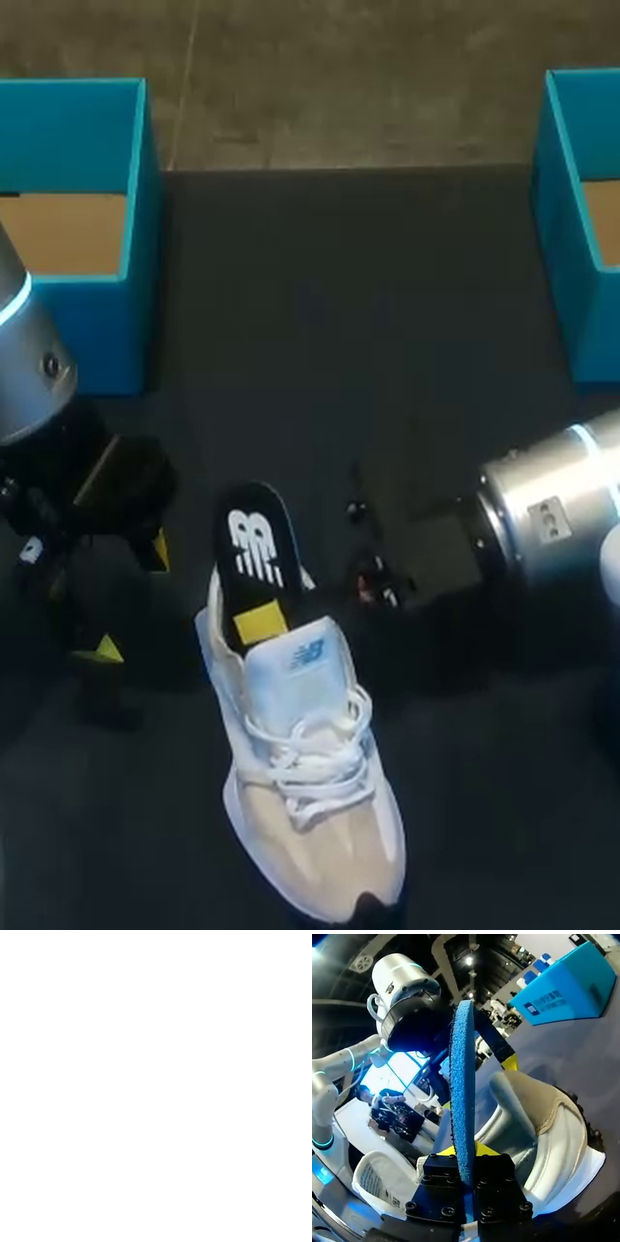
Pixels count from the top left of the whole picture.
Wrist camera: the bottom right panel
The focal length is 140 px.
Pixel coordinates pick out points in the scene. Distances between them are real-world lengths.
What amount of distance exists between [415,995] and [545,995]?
1.056 ft

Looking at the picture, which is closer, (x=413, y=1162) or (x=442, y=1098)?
(x=442, y=1098)

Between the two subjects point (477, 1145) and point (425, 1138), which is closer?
point (477, 1145)

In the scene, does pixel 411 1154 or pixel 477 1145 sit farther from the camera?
pixel 411 1154

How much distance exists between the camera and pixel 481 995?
5.835 metres

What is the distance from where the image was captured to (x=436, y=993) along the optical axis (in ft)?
0.594

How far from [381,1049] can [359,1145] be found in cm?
266.1

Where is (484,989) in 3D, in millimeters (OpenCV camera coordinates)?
(905, -5139, 5632)

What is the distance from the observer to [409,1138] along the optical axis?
4.458ft

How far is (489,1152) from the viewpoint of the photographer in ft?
0.302

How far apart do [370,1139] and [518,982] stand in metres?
5.834

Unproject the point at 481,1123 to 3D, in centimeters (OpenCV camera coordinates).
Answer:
(3.8, 8.6, 31.8)

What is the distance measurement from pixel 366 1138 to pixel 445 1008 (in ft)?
10.396

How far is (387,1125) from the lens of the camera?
139.3 cm

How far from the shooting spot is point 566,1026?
24.7 cm

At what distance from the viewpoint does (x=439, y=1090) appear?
19.5 centimetres

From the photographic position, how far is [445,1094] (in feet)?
0.627
